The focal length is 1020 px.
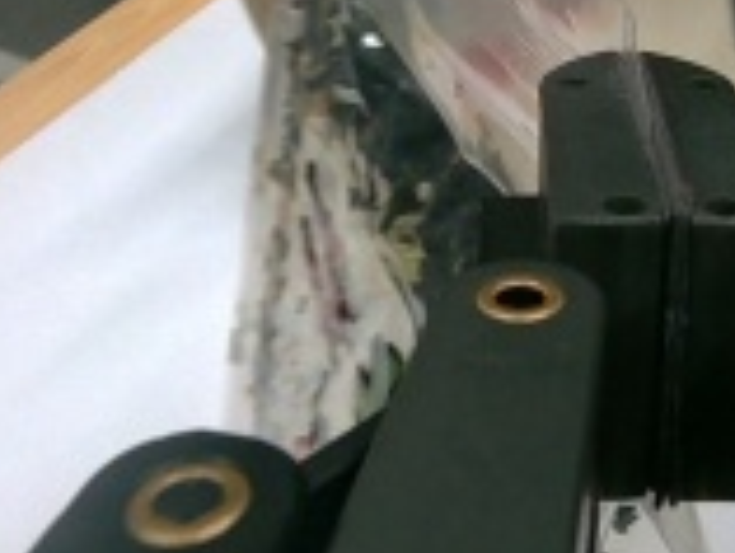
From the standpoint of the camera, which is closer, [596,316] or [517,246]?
[596,316]

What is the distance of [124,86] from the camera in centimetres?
57.1

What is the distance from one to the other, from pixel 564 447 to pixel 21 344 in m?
0.415

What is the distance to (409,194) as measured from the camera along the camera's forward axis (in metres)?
0.151

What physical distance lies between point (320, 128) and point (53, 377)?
1.001 ft

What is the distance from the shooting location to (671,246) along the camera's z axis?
82mm

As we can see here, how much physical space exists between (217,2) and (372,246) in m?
0.508

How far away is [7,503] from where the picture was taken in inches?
15.56

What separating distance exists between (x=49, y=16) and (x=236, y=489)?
6.448ft

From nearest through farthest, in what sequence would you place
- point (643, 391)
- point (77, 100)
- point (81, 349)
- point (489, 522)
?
point (489, 522), point (643, 391), point (81, 349), point (77, 100)

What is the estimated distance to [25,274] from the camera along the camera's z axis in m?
0.478

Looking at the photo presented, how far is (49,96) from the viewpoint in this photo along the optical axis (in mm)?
582

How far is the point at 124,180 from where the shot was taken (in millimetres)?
516

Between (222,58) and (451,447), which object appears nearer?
(451,447)

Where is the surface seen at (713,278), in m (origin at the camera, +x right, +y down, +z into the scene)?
(0.028, 0.000, 0.080)

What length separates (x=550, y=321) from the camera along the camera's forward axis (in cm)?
7.3

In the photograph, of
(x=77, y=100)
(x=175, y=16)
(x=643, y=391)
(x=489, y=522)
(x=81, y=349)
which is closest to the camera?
(x=489, y=522)

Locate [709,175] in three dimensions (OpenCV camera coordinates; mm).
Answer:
(30, -9, 86)

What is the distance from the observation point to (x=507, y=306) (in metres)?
0.077

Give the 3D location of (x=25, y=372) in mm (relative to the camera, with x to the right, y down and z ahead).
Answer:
(-132, 37, 437)

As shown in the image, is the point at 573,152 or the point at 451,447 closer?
the point at 451,447

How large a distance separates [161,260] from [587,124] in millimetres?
391

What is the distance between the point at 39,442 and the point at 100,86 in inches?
9.13
